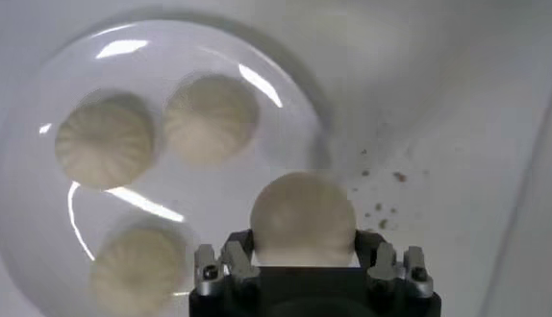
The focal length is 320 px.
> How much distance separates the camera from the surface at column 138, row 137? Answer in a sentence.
The camera's distance to the surface at column 138, row 137 comes out to 33 centimeters.
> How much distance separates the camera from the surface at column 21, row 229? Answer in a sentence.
The camera's distance to the surface at column 21, row 229 comes out to 33 centimeters.
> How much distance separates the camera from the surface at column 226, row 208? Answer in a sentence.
The camera's distance to the surface at column 226, row 208 comes out to 36 centimeters.
